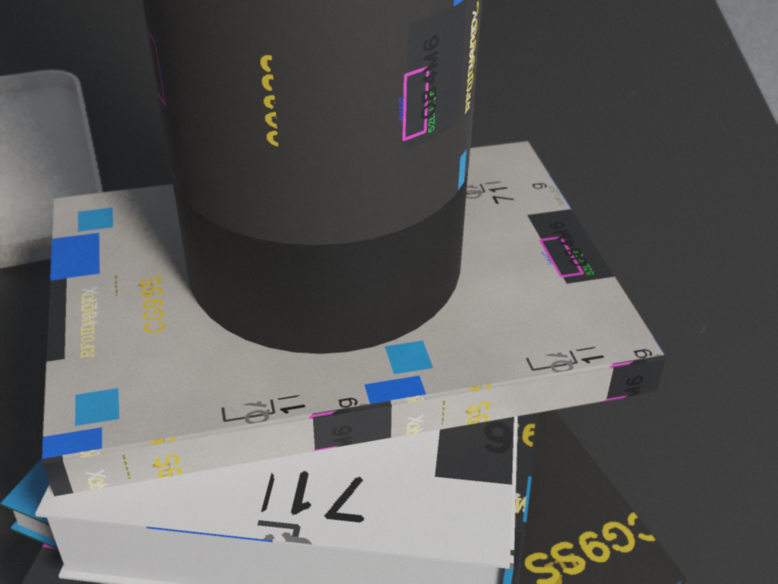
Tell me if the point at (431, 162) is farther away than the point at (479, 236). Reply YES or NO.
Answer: NO
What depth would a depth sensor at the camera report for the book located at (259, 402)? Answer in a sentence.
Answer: The range from the camera to the book located at (259, 402) is 26.4 cm.
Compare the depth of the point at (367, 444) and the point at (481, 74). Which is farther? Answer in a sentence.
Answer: Of the point at (367, 444) and the point at (481, 74), the more remote from the camera is the point at (481, 74).
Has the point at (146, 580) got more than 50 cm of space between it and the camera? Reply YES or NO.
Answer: NO
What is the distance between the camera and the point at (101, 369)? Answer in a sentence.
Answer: Judging by eye, the point at (101, 369) is 27.3 cm from the camera.
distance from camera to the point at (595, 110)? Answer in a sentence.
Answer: Looking through the camera, the point at (595, 110) is about 59.1 cm away.
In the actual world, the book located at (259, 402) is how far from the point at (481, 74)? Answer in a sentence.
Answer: The point at (481, 74) lies at a distance from the book located at (259, 402) of about 41.0 cm.
